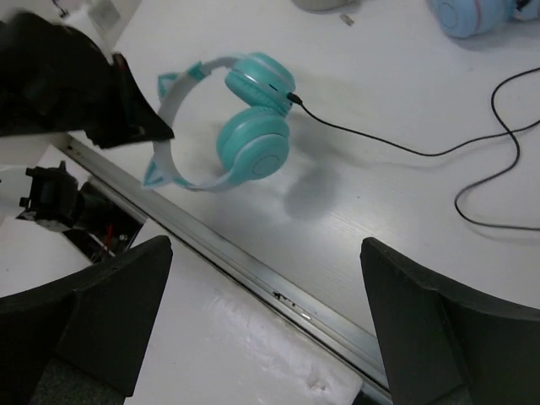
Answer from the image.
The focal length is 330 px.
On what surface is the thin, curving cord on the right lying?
On a white tabletop.
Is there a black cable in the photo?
Yes, a black cable is visible.
distance point (121,70) and the headphones @ (254,139)
Use centimeters. Number only.
16.7
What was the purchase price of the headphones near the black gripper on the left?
The photo cannot show that.
In this image, which is closer: point (515,105) or point (78,46)?
point (78,46)
